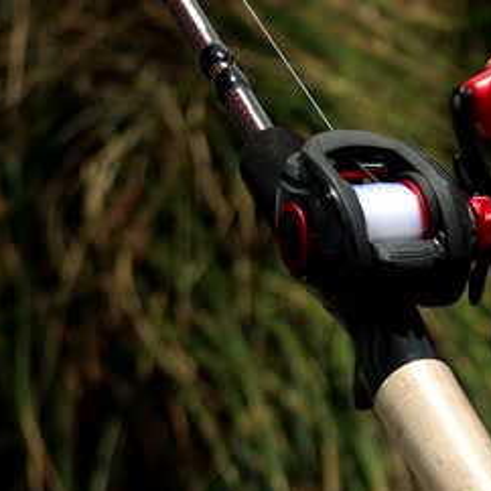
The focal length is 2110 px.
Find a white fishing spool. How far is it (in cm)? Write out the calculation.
Pixel: (392, 212)
Endpoints: (354, 189), (427, 230)
Size in pixels = √((427 − 354)² + (230 − 189)²) = 84 px
Actual size ≈ 2.5 cm
Depth = focal length × actual size ÷ size in pixels = 2110 × 2.5 ÷ 84 = 62.8 cm
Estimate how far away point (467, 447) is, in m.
0.606
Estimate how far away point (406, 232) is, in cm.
64.1
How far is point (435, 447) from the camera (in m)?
0.608
